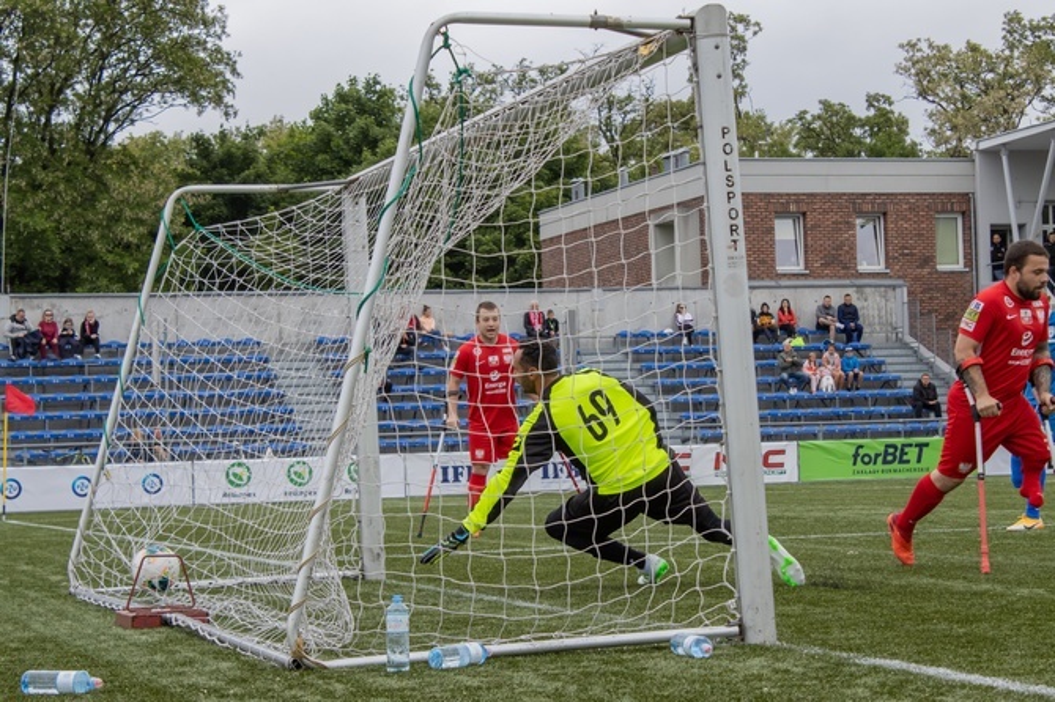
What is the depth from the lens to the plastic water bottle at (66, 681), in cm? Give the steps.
Edge pixels: (19, 682), (103, 683)
Actual span across the line of sight ≈ 32.0 cm
Span in pixels = sqrt((103 - 19)^2 + (683 - 682)^2) = 84 px
Focal length ≈ 1490 px
Depth = focal length * actual span / span in pixels = 1490 * 32.0 / 84 = 567.6 cm
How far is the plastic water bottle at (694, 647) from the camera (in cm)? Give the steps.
Edge pixels: (669, 644), (713, 648)
Actual span across the line of sight ≈ 18.6 cm
Span in pixels = sqrt((713 - 669)^2 + (648 - 644)^2) = 44 px
Depth = focal length * actual span / span in pixels = 1490 * 18.6 / 44 = 629.9 cm
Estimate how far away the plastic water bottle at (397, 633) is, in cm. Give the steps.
Edge pixels: (397, 594), (397, 672)
Actual span across the line of sight ≈ 31.9 cm
Span in pixels = 672 - 594 = 78 px
Depth = focal length * actual span / span in pixels = 1490 * 31.9 / 78 = 609.4 cm
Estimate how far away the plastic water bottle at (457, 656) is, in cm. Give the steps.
Edge pixels: (427, 660), (487, 651)
Actual span across the line of sight ≈ 25.3 cm
Span in pixels = sqrt((487 - 427)^2 + (660 - 651)^2) = 61 px
Depth = focal length * actual span / span in pixels = 1490 * 25.3 / 61 = 618.0 cm
